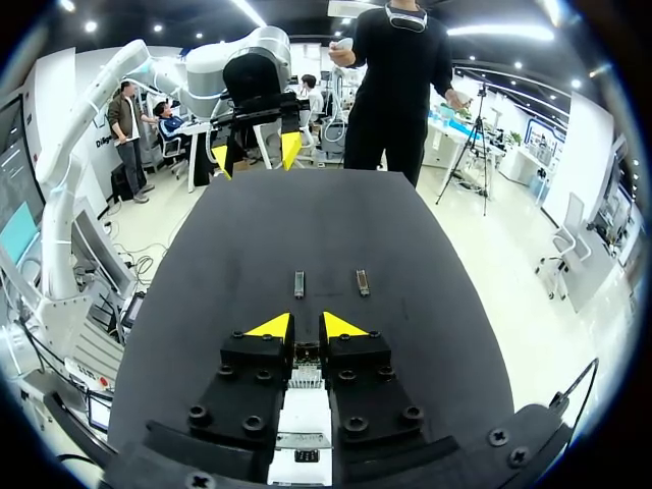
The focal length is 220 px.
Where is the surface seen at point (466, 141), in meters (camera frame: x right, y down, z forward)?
(1.656, -1.052, 1.732)

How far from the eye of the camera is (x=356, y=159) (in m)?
0.96

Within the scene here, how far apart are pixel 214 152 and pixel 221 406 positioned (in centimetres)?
24.5

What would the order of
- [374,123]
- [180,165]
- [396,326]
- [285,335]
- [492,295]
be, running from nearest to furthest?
1. [285,335]
2. [396,326]
3. [374,123]
4. [492,295]
5. [180,165]

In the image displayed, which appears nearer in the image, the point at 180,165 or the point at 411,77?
the point at 411,77

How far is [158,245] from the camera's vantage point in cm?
152.3

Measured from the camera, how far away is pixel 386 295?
1.131ft

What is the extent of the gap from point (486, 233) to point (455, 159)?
0.98m

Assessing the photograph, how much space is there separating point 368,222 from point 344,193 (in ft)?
0.44

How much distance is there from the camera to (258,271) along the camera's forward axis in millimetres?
391

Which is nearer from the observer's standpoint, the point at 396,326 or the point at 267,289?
the point at 396,326

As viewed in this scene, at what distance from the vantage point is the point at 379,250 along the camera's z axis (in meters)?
0.42

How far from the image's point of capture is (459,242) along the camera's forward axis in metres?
1.59

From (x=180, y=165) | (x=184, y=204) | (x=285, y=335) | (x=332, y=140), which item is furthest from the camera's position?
(x=180, y=165)

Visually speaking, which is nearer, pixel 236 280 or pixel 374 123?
pixel 236 280

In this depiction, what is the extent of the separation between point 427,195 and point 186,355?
2.51m

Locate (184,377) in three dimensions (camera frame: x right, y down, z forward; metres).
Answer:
(-0.194, 0.211, 0.230)

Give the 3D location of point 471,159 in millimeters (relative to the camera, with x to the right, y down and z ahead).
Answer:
(2805, -1396, 2893)

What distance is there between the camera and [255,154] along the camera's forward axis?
8.213 ft

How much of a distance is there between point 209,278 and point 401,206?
49.3 cm

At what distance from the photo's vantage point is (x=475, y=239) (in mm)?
1614

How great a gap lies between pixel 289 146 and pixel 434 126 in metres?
2.52

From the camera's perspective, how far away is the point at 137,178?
2.16 meters
